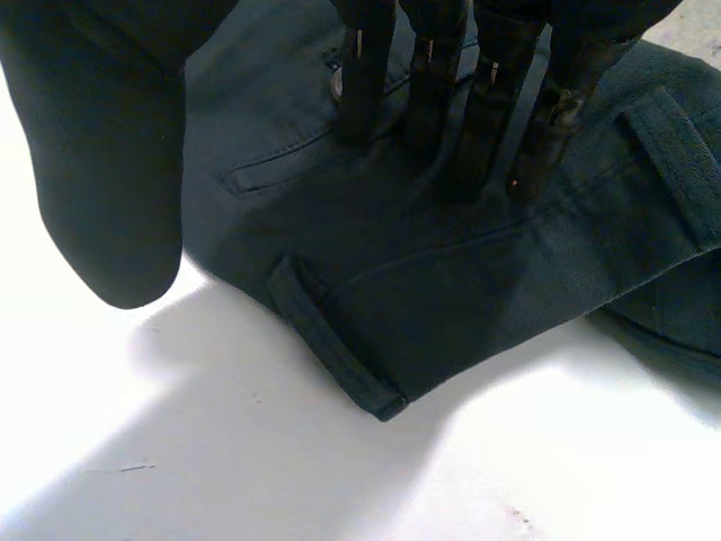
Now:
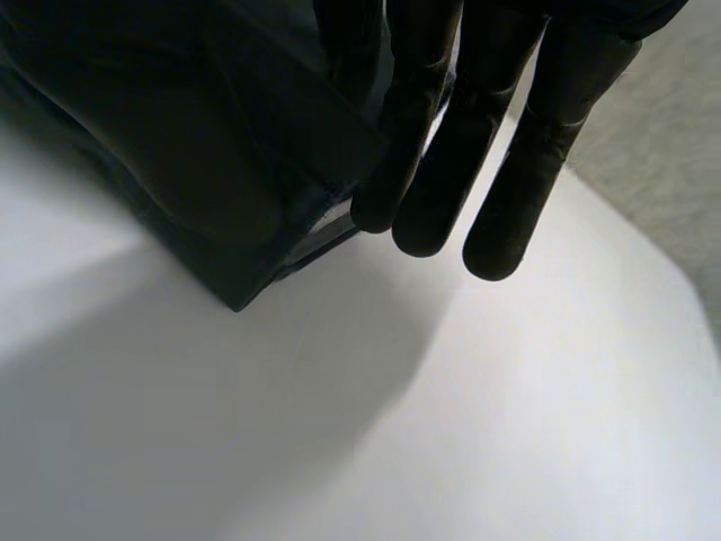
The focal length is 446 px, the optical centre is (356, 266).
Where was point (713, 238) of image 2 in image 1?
out of view
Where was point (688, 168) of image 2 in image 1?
out of view
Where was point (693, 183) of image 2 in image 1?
out of view
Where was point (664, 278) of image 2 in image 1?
out of view
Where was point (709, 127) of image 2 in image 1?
out of view
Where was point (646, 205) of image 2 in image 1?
out of view
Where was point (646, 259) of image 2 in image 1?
out of view
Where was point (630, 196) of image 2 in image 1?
out of view
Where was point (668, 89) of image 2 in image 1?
out of view
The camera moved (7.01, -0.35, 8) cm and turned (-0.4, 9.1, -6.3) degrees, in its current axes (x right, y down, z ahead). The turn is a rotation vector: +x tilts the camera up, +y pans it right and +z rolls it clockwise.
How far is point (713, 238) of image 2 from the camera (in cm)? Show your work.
Match in image 1: out of view, so can't triangulate
Estimated depth ≈ 54.2 cm
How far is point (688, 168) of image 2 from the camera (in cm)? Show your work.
Match in image 1: out of view, so can't triangulate
Estimated depth ≈ 52.5 cm
